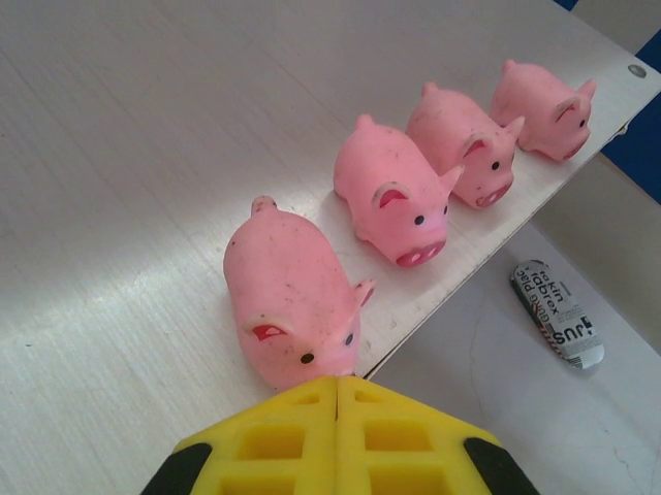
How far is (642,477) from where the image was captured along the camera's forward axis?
1.614ft

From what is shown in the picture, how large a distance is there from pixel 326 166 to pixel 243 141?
0.03 metres

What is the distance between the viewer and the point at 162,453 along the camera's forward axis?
0.09m

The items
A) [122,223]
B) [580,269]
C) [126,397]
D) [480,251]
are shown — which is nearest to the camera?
[126,397]

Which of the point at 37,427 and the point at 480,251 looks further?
the point at 480,251

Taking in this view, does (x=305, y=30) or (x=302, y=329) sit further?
(x=305, y=30)

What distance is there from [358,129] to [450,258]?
0.178 ft

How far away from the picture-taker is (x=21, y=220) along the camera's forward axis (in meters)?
0.11

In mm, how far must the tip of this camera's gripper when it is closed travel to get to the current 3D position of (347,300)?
22

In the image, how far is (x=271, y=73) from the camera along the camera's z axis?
171 millimetres

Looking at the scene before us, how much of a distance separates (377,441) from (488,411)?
0.48 meters

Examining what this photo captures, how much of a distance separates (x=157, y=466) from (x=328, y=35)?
19.0 cm

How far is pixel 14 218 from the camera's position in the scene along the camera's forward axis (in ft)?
0.37

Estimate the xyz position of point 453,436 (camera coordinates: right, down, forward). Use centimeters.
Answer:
(2.0, 3.0, 6.4)

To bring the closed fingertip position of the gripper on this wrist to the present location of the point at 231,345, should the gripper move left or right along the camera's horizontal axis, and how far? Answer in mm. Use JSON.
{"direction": "left", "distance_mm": 28}

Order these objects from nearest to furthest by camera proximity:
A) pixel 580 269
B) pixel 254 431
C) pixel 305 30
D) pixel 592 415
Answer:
1. pixel 254 431
2. pixel 305 30
3. pixel 592 415
4. pixel 580 269

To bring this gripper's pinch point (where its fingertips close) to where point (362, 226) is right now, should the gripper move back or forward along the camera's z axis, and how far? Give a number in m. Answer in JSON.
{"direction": "forward", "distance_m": 0.034}

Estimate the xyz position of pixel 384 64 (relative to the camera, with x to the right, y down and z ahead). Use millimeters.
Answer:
(26, -88, 195)

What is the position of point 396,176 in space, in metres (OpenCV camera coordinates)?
(0.019, -0.021, 0.120)

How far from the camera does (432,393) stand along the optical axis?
0.48 meters

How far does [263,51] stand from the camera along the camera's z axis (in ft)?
0.59

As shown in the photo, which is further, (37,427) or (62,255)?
(62,255)

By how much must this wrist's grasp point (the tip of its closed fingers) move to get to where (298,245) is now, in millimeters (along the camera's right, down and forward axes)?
(-9, -35, 4)

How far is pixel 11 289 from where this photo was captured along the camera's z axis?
102mm

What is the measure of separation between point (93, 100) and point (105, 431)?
110 millimetres

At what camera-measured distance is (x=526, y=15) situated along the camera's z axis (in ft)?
0.87

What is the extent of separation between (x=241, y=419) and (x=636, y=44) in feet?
2.30
